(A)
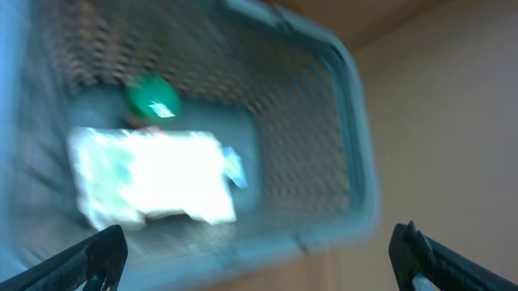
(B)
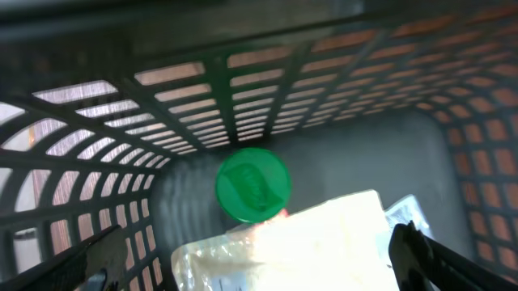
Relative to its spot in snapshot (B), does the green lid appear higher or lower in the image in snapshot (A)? higher
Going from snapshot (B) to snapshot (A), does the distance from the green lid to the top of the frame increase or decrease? decrease
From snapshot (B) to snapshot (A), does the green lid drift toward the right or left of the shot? left
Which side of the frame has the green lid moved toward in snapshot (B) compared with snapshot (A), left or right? right
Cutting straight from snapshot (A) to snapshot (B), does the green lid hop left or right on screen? right
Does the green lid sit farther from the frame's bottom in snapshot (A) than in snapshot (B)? yes
